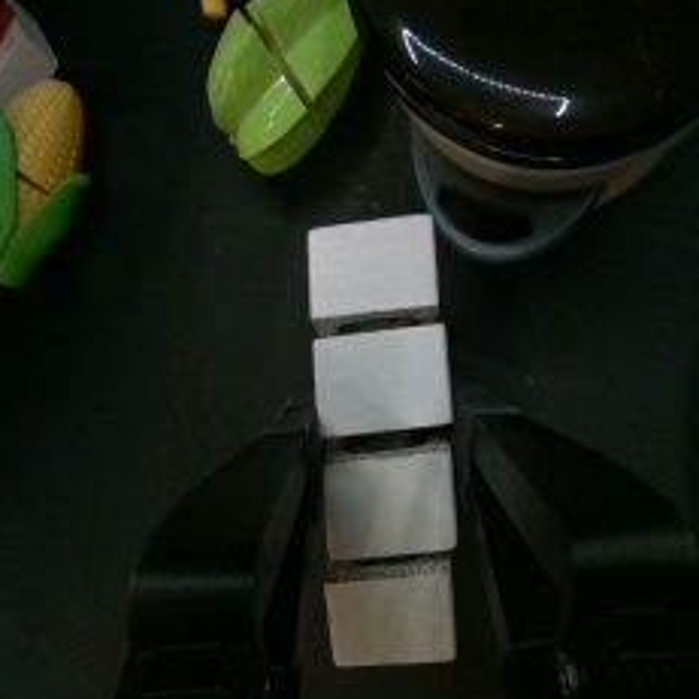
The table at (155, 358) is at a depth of 21.7 centimeters.
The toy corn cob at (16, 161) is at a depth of 20.6 centimeters.
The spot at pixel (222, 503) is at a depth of 8.4 centimeters.
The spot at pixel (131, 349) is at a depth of 22.2 centimeters.
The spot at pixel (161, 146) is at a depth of 23.1 centimeters.
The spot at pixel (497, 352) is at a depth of 17.8 centimeters.
